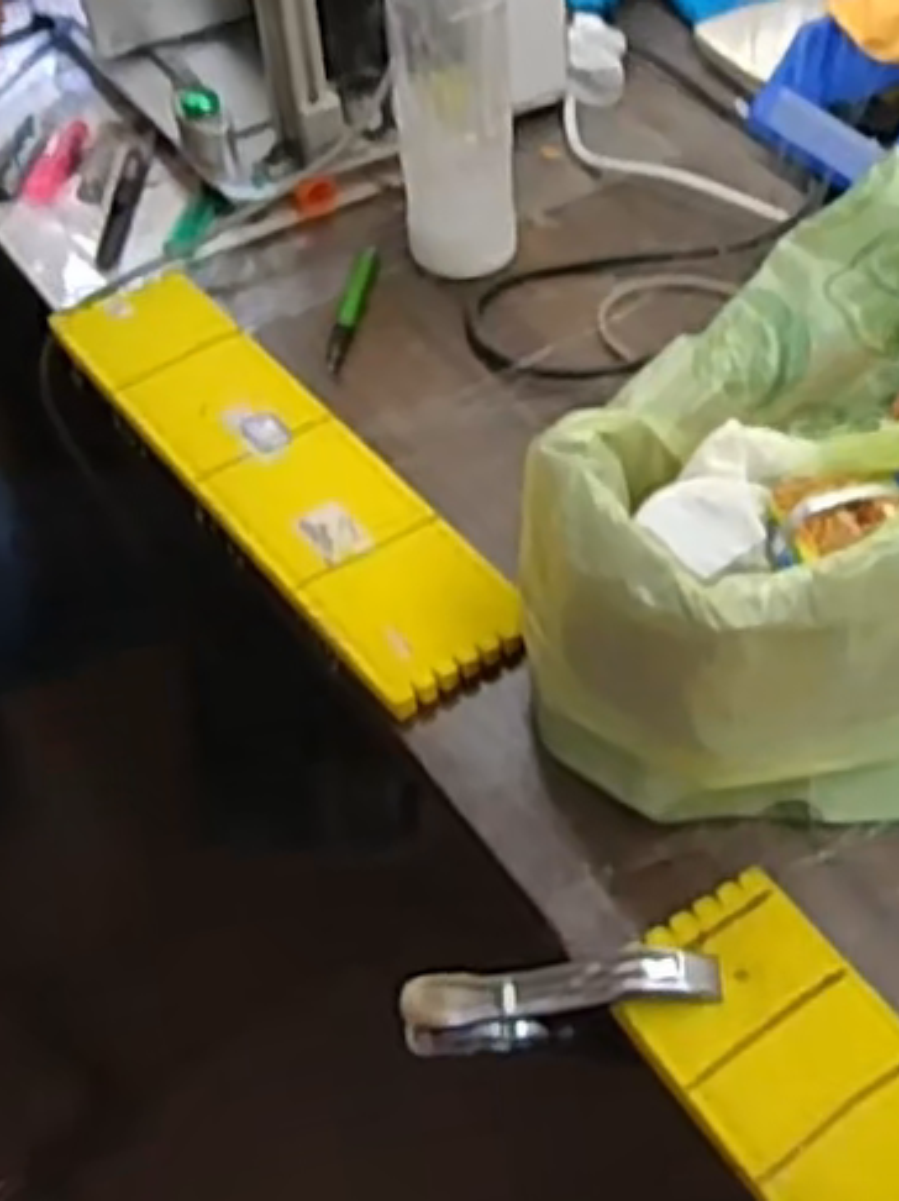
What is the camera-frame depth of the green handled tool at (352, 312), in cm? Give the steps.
Edge pixels: (372, 247), (331, 376)
Actual span parallel to the image plane ≈ 7.6 cm
Span in the image = √((372 - 331)² + (376 - 247)²) = 135 px
Focal length ≈ 1510 px
Distance from the camera = focal length × actual span / span in the image = 1510 × 7.6 / 135 = 85.0 cm
